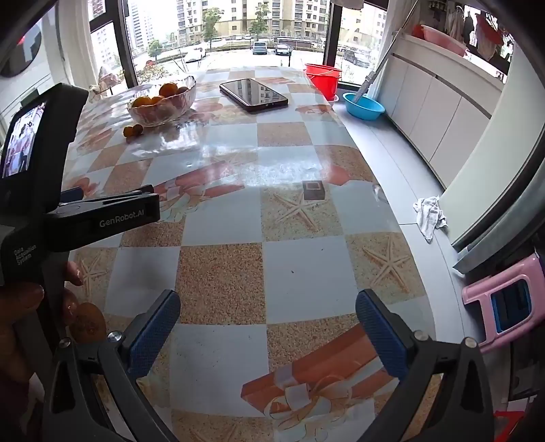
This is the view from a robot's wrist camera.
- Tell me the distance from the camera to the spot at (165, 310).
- The spot at (165, 310) sits 9.1 centimetres from the camera.
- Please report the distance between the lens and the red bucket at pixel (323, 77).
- The scene depth at the red bucket at pixel (323, 77) is 119.1 centimetres.
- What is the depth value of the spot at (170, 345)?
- In camera coordinates, the spot at (170, 345) has a depth of 11.8 centimetres.
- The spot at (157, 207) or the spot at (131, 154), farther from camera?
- When the spot at (157, 207) and the spot at (131, 154) are compared by camera distance, the farther is the spot at (131, 154).
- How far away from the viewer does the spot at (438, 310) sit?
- From where the picture was taken, the spot at (438, 310) is about 63.0 centimetres away.
